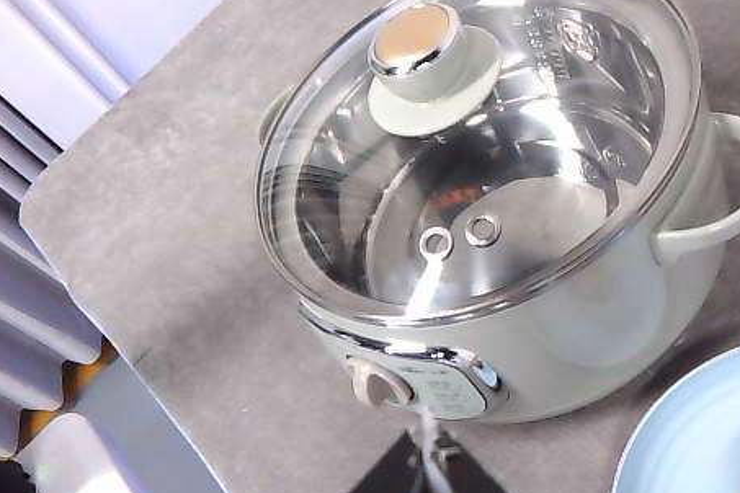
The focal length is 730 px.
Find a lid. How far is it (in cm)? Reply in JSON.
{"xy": [481, 144], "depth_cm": 48.7}
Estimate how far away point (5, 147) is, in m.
1.320
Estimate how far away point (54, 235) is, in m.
0.707
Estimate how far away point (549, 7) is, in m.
0.414
